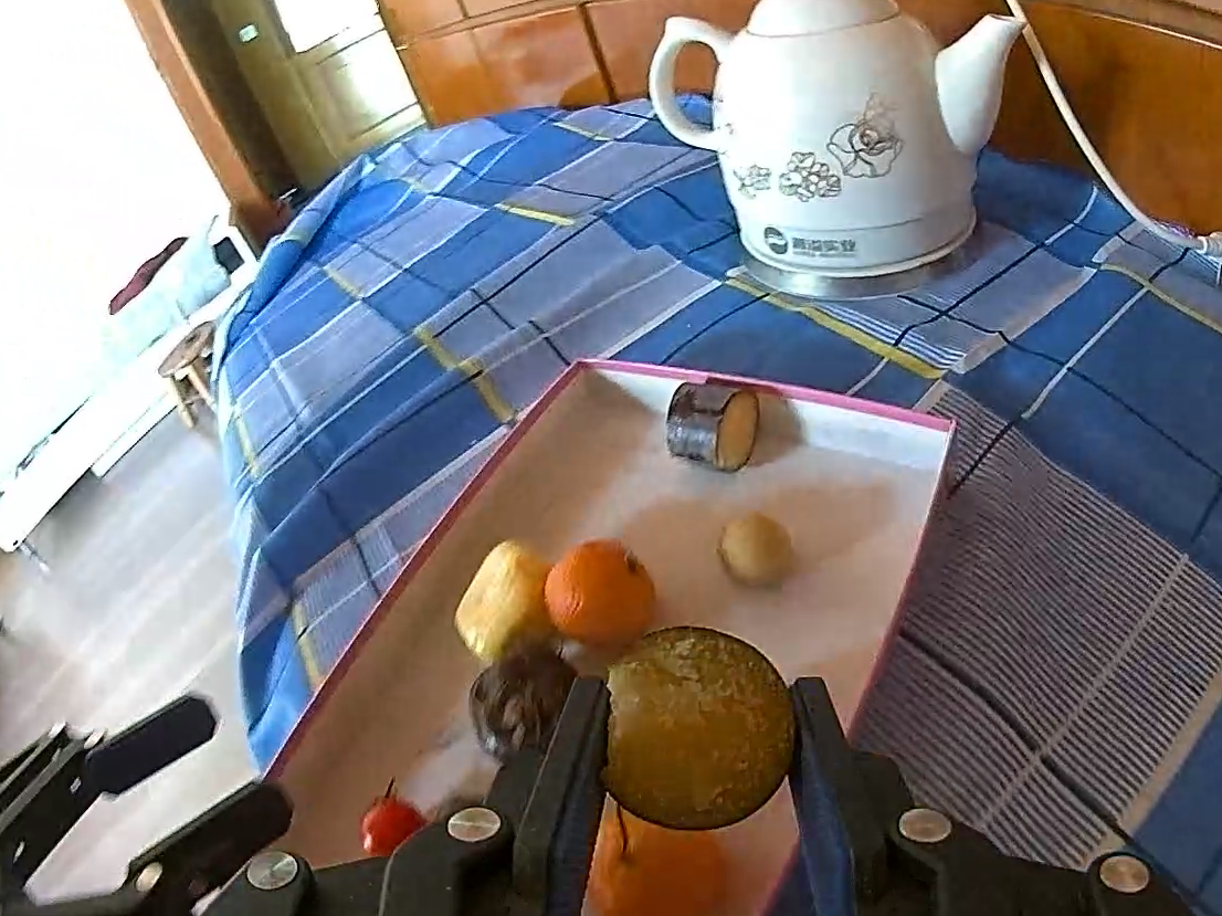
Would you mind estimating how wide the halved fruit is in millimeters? 30 mm
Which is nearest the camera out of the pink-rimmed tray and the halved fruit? the halved fruit
